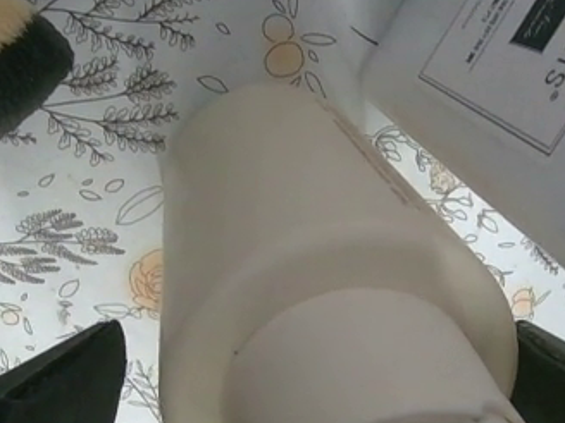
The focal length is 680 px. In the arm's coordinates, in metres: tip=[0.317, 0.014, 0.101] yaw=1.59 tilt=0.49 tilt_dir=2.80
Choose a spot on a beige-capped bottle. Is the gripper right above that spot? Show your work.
Beige-capped bottle: at (338, 341)
Going straight down, the gripper lands at: (313, 334)
Error right in the image ≈ -0.005 m, ignoring height (the point only appears right of the landing spot because of the viewpoint)
Error up in the image ≈ 0.025 m
Image right, in the arm's axes = (cos(yaw), sin(yaw)) = (cos(1.59), sin(1.59)) = (-0.019, 1.000)
Image up, in the arm's axes = (-sin(yaw), cos(yaw)) = (-1.000, -0.019)
Move = error right · image right + error up · image up = -0.005 · (-0.019, 1.000) + 0.025 · (-1.000, -0.019) = (-0.025, -0.005) m
New position = tip + move = (0.317, 0.014) + (-0.025, -0.005) = (0.292, 0.009) m
Length of the move = √((-0.025)² + (-0.005)²) = 0.025 m
Lined up (within 0.02 m)? 0.025 ≥ 0.02, so no
